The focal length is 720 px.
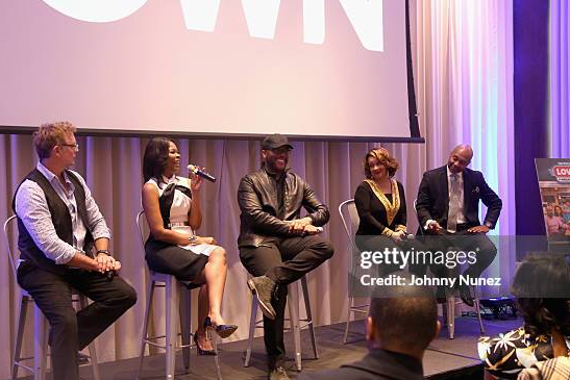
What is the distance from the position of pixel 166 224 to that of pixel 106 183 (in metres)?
0.68

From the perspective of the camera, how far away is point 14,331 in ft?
13.1

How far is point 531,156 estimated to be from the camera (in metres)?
6.58

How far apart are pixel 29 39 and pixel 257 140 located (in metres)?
1.53

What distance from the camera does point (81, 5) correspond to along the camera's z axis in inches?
158

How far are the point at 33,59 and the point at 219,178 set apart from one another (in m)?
1.42

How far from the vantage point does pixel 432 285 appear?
4.89 m

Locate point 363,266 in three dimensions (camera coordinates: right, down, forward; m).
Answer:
(0.52, 0.50, 4.74)

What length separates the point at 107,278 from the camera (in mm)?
3304

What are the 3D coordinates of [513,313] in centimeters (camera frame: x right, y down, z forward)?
(177, 96, 556)

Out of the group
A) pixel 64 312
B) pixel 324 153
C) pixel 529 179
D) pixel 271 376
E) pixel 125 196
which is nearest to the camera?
pixel 64 312

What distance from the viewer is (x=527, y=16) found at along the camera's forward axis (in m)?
6.48

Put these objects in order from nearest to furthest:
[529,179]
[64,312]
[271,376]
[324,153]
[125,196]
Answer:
[64,312], [271,376], [125,196], [324,153], [529,179]

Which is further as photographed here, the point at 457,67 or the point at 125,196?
the point at 457,67

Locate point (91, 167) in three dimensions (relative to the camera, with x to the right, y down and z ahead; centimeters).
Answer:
(-112, -13, 416)

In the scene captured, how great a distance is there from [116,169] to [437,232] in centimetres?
214

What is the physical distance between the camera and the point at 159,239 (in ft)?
12.1

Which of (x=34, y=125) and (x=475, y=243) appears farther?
(x=475, y=243)

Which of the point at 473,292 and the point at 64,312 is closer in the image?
the point at 64,312

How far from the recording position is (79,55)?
13.2 ft

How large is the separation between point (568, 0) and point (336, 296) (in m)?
3.25

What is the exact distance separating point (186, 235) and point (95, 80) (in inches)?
42.4

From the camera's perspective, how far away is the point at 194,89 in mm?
4428
